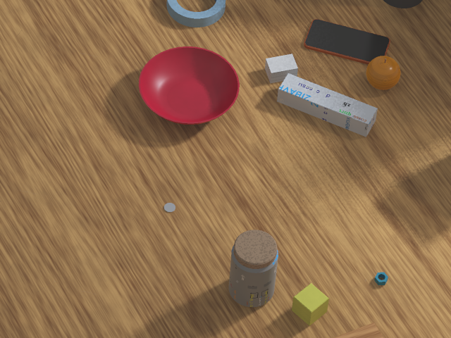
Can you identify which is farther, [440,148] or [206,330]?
[440,148]

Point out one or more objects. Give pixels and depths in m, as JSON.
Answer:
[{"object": "nut", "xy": [382, 276], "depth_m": 3.299}, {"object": "block", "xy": [280, 67], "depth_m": 3.538}]

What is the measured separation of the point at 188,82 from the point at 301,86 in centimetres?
20.3

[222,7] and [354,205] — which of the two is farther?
[222,7]

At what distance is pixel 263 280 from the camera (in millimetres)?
3193

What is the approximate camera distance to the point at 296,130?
3488mm

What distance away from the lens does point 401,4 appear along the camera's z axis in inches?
144.51

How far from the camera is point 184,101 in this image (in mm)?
3512

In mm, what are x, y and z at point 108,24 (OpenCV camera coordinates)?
(-214, -263, 3620)

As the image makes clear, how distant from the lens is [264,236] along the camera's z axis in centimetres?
319.1

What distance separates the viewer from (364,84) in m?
3.561

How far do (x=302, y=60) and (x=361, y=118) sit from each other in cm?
19.1

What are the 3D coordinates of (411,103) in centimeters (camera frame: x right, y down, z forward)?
(33.3, -11.6, 353.8)

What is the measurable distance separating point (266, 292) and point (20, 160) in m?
0.510

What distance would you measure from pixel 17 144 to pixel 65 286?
31.0 centimetres

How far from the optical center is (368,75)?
3.529 metres

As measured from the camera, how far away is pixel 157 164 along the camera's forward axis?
11.246 ft
